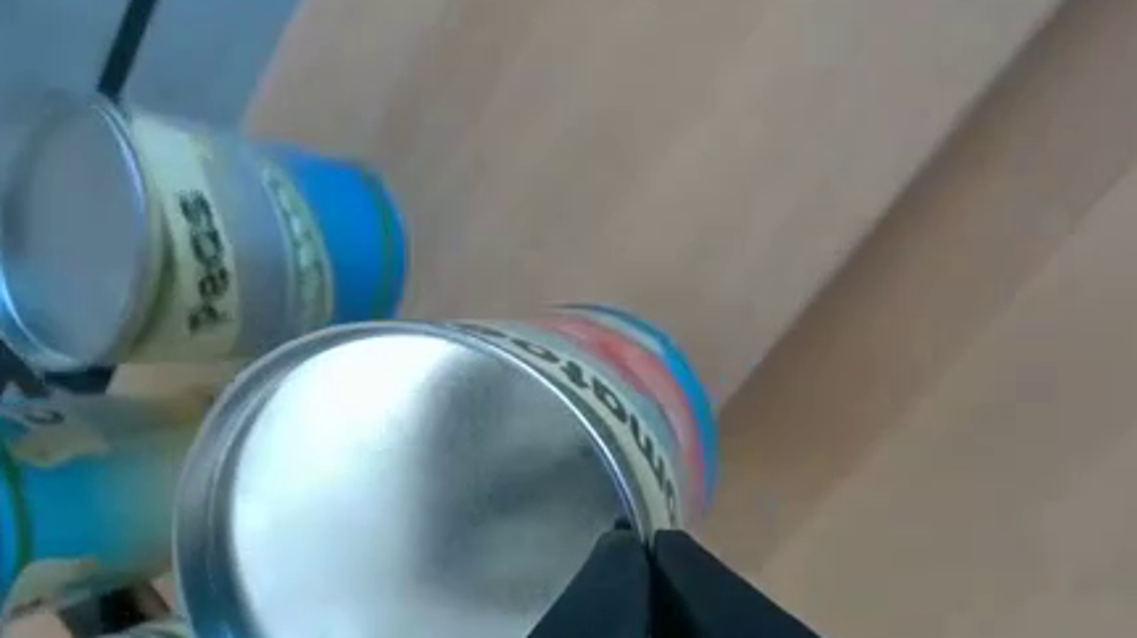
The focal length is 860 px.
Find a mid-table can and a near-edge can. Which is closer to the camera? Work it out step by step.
Mid-table can: pixel (185, 241), depth ~ 20.3 cm
Near-edge can: pixel (14, 496), depth ~ 23.5 cm
Depths: 20.3 < 23.5
Closer to the camera: mid-table can
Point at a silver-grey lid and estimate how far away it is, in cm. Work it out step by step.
Location: (61, 254)
Opposite edges: (43, 111), (75, 364)
Apparent size = sqrt((75 - 43)**2 + (364 - 111)**2) = 255 px
Actual size ~ 6.4 cm
Depth = focal length * actual size / apparent size = 860 * 6.4 / 255 = 21.6 cm
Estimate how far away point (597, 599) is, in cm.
8.4
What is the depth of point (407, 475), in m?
0.133
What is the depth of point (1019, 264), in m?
0.239
